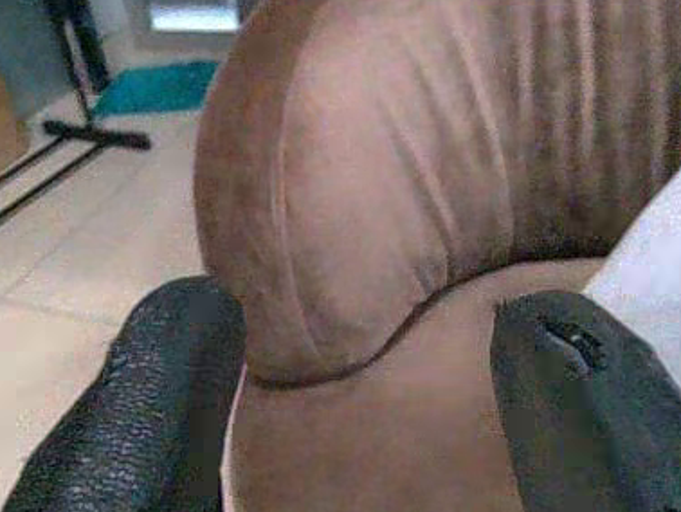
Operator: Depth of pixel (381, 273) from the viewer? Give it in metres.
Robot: About 0.652 m from the camera.
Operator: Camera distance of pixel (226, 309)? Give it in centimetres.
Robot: Somewhere near 9.5 cm.
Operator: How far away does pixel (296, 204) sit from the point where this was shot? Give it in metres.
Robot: Pixel (296, 204) sits about 0.577 m away.
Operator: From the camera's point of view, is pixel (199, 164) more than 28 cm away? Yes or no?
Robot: Yes
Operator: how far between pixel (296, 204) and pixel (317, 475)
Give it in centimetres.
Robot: approx 21.4 cm
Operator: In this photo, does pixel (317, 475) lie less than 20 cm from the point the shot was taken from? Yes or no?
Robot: No
